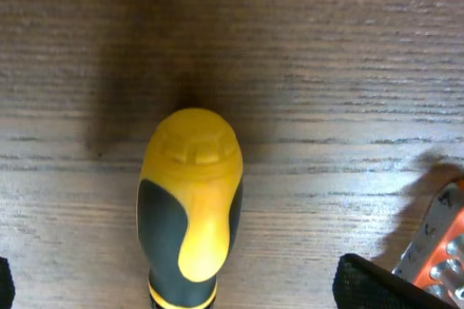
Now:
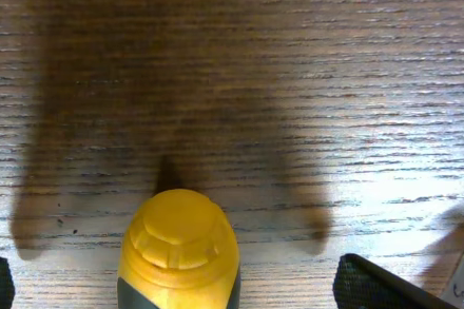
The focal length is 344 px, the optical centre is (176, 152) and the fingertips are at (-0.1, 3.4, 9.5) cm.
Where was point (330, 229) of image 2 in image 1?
[321, 165]
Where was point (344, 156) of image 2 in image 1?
[336, 96]
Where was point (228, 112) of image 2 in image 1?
[240, 49]
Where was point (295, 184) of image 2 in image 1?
[293, 119]
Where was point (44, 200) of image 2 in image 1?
[76, 124]
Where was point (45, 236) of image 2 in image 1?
[73, 159]
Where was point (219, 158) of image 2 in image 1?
[230, 91]
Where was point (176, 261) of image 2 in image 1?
[193, 156]
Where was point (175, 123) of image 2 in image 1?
[196, 57]
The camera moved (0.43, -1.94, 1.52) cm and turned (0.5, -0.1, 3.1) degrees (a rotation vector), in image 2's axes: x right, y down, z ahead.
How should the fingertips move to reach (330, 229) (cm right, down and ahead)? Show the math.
In image 1: (321, 165)
Lens distortion: small
With the camera's turn undone = (321, 165) rotated by (-0.5, 0.1, -3.1) degrees = (322, 160)
Disparity in y = 160 - 229 = -69 px
Pixels from centre = 160 - 152 = 8 px
Depth = (focal length * move down - pixels from centre * move ahead) / disparity = (344 * (-1.94) - 8 * 1.52) / (-69) = (-667.36 - 12.16) / (-69) = -679.52 / (-69) = 9.8 cm
Right of the camera = (x - centre x) * depth / focal length = (330 - 176) * 9.8 / 344 = 4.4 cm
Down from the camera = (y - centre y) * depth / focal length = (229 - 152) * 9.8 / 344 = 2.2 cm
Offset = (right, down, depth) - fingertips = (4.4, 2.2, 9.8) - (-0.1, 3.4, 9.5) = (4.5, -1.2, 0.3) cm
Is that point where the fingertips would close? maybe
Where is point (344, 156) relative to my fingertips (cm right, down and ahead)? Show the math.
In image 1: (336, 96)
Lens distortion: small
With the camera's turn undone = (336, 96) rotated by (-0.5, 0.1, -3.1) degrees = (333, 90)
Disparity in y = 90 - 156 = -66 px
Pixels from centre = 90 - 152 = -62 px
Depth = (focal length * move down - pixels from centre * move ahead) / disparity = (344 * (-1.94) - (-62) * 1.52) / (-66) = (-667.36 - (-94.24)) / (-66) = -573.12 / (-66) = 8.7 cm
Right of the camera = (x - centre x) * depth / focal length = (344 - 176) * 8.7 / 344 = 4.2 cm
Down from the camera = (y - centre y) * depth / focal length = (156 - 152) * 8.7 / 344 = 0.1 cm
Offset = (right, down, depth) - fingertips = (4.2, 0.1, 8.7) - (-0.1, 3.4, 9.5) = (4.3, -3.3, -0.8) cm
Is that point where the fingertips would close? no
